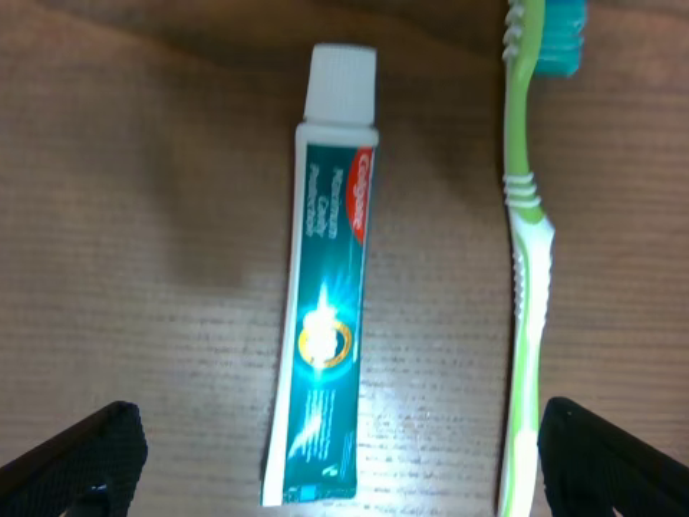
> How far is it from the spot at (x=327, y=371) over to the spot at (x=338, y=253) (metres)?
Around 0.036m, point to point.
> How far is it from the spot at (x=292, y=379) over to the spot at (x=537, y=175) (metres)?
Around 0.095m, point to point.
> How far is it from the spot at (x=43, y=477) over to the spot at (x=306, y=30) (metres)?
Around 0.117m, point to point.
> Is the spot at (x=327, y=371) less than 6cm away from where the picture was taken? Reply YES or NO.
NO
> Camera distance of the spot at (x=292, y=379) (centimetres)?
That's 13.6cm.
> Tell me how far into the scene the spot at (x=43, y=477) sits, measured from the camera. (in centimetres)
I'd say 6.4cm.
